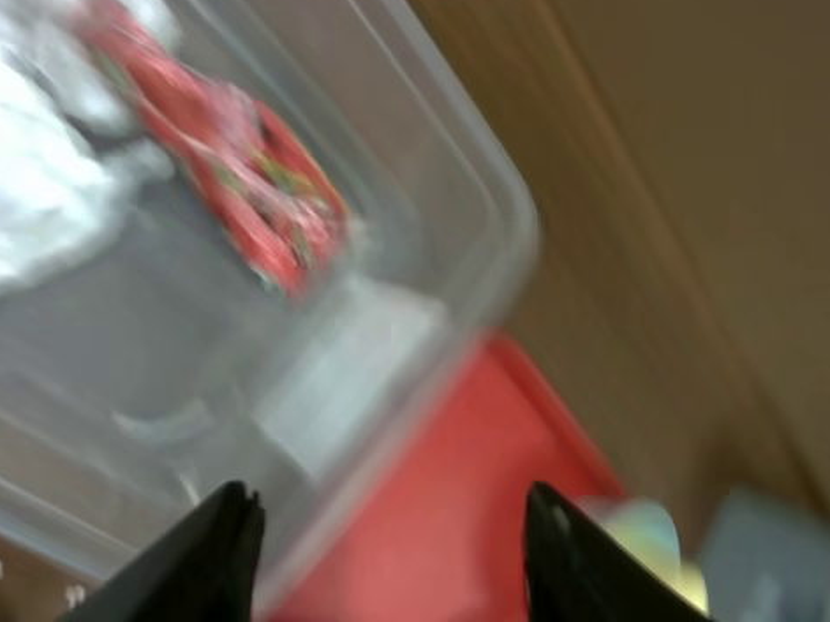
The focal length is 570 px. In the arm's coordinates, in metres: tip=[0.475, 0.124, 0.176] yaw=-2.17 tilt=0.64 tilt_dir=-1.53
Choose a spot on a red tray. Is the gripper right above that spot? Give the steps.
Red tray: pixel (420, 562)
Spot straight below the gripper: (176, 346)
Offset right in the image ≈ 0.140 m
Offset up in the image ≈ -0.144 m
Image right, in the arm's axes = (cos(yaw), sin(yaw)) = (cos(-2.17), sin(-2.17)) = (-0.564, -0.826)
Image up, in the arm's axes = (-sin(yaw), cos(yaw)) = (0.826, -0.564)
Move = offset right · image right + offset up · image up = 0.140 · (-0.564, -0.826) + (-0.144) · (0.826, -0.564) = (-0.198, -0.034) m
Goal = tip + move = (0.475, 0.124) + (-0.198, -0.034) = (0.277, 0.090) m
Length of the move = √((-0.198)² + (-0.034)²) = 0.201 m
Lined up (within 0.02 m)? 0.201 ≥ 0.02, so no
